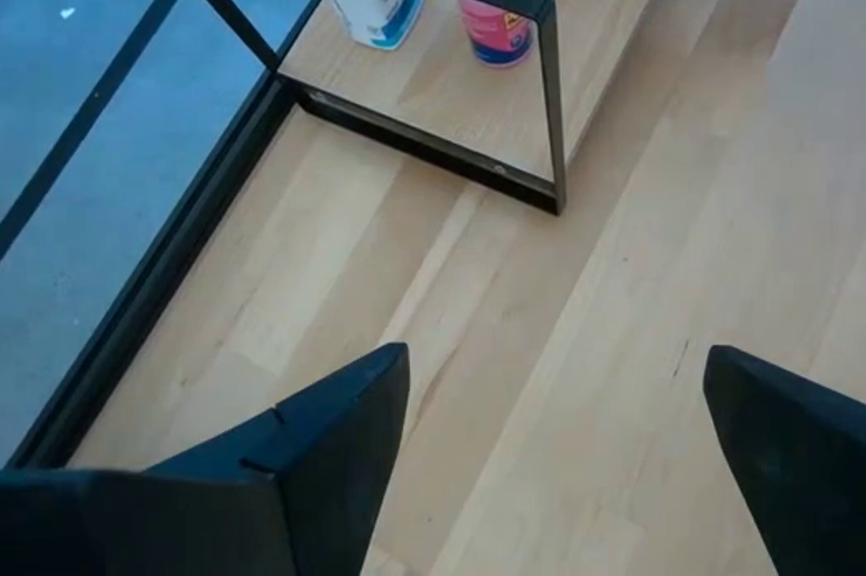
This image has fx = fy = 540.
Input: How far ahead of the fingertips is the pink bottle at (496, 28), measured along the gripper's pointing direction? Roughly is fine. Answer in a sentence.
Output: I'd say 214 mm.
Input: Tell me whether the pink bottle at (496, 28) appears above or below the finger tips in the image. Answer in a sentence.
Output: The pink bottle at (496, 28) appears above the finger tips in the image.
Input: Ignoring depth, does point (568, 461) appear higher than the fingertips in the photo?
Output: No.
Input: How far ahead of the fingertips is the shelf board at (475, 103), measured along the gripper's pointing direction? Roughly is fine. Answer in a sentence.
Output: I'd say 238 mm.
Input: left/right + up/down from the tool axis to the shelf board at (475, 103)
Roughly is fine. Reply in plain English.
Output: Needs 30 mm to the left and 48 mm up to point at the shelf board at (475, 103).
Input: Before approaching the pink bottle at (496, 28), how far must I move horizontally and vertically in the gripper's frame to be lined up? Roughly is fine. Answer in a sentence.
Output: To line the gripper up with the pink bottle at (496, 28) in its own frame, it should move 16 mm to the left and 86 mm up.
